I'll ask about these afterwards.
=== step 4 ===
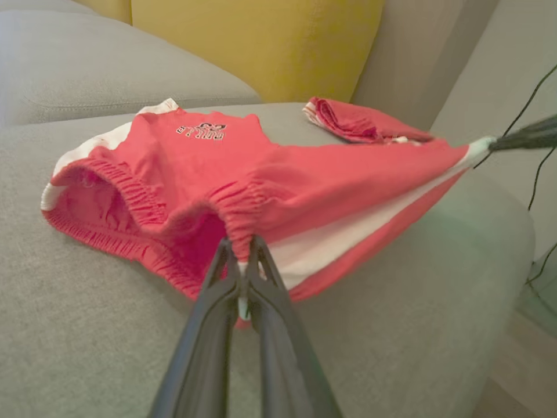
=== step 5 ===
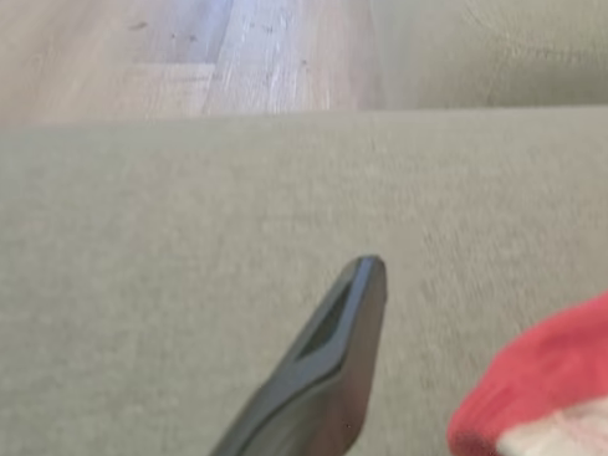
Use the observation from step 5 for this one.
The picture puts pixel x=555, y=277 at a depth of 7 inches.
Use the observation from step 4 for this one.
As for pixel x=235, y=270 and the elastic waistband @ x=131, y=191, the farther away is the elastic waistband @ x=131, y=191.
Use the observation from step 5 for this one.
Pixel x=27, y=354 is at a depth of 7 inches.
